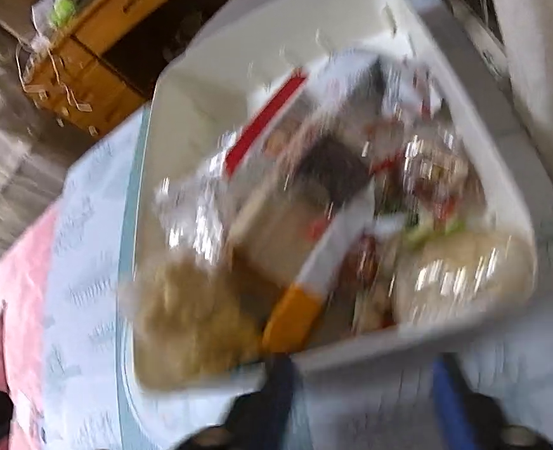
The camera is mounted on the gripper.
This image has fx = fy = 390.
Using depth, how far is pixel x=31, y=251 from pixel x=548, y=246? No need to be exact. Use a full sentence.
The actual distance between pixel x=31, y=251 and pixel x=548, y=246 is close to 1170 mm.
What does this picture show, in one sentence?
It is a blurry view from above of a pale plastic container holding a jumble of bags and packets, with dark gripper parts at the bottom edge.
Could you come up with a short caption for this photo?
A white bin filled with assorted plastic-wrapped items sits on a light patterned surface.
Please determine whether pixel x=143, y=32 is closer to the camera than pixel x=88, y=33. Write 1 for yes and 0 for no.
0
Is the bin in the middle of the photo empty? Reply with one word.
No
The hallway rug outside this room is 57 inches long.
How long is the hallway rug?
The hallway rug is 57 inches long.
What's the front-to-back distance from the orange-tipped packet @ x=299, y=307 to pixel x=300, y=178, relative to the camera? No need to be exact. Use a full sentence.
Pixel x=300, y=178 sits deeper in the scene than the orange-tipped packet @ x=299, y=307, by 31 mm.
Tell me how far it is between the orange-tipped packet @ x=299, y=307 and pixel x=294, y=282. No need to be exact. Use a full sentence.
The 3D distance between the orange-tipped packet @ x=299, y=307 and pixel x=294, y=282 comes to 14 mm.
